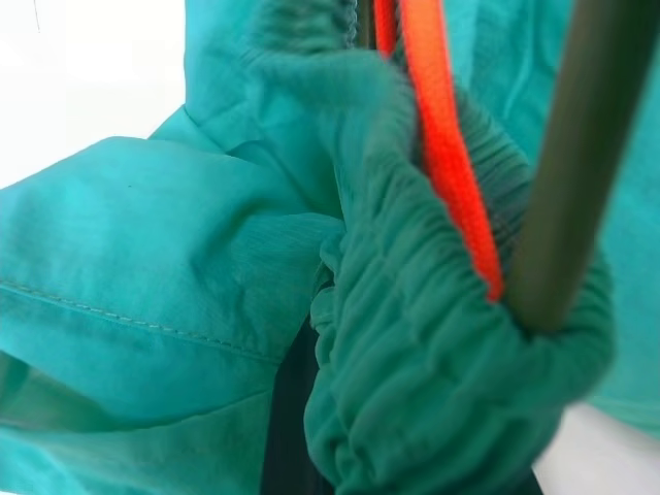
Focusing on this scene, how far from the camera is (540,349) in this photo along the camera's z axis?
0.172 ft

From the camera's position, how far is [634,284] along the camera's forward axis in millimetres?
124

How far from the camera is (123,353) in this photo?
3.59 inches

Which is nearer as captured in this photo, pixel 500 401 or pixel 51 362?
pixel 500 401

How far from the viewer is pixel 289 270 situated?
96mm

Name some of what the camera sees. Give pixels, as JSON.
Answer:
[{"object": "orange strip", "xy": [442, 155]}, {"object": "wire hanger", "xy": [571, 155]}]

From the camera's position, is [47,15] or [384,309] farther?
[47,15]

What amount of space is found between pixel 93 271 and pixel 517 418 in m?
0.091

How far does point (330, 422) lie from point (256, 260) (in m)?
0.048

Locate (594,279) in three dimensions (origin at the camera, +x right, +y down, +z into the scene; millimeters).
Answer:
(38, 4, 57)

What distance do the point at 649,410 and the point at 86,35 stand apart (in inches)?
11.21

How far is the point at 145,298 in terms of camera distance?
0.092 metres

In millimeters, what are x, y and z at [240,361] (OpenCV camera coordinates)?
(-20, 25, 91)

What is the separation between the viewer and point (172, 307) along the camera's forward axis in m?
0.091

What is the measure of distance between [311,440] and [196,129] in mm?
88

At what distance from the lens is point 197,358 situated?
0.090 m

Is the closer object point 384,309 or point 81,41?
point 384,309

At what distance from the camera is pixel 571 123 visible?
4.6cm
